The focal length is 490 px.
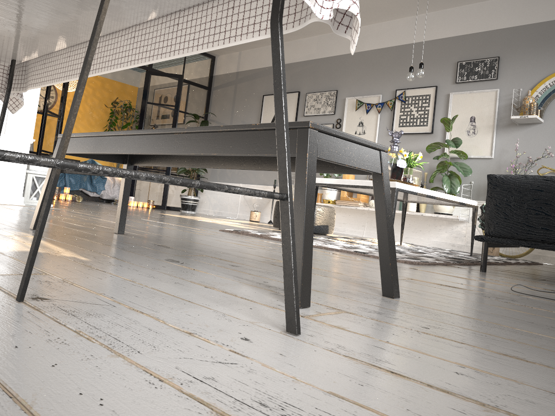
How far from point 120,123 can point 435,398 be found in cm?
1098

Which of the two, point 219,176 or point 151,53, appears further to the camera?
point 219,176

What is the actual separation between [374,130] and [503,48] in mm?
1847

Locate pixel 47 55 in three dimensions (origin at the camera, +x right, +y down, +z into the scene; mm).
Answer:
(-945, -627, 1981)

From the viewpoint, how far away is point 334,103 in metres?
7.12

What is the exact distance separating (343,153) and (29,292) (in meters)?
0.83

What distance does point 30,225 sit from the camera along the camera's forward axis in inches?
90.2

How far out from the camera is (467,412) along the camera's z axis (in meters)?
0.62

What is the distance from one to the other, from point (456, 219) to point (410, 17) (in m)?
2.77

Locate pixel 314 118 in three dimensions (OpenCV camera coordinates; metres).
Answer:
(0.56, -1.37, 7.40)

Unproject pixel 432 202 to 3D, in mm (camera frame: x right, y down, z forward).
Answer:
(1431, -50, 4521)

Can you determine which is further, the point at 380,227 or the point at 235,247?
the point at 235,247

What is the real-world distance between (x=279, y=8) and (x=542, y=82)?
516 cm

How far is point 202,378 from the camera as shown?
64 centimetres

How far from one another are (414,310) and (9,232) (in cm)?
166

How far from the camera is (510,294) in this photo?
195 cm

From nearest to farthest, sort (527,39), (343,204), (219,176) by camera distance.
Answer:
(527,39) < (343,204) < (219,176)

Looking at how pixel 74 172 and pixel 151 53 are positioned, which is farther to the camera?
pixel 151 53

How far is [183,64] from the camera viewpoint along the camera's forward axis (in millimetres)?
8700

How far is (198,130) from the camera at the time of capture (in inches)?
60.8

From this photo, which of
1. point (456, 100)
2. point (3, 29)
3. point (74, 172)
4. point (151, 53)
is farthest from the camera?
point (456, 100)

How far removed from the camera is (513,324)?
50.2 inches

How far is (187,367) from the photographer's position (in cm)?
67
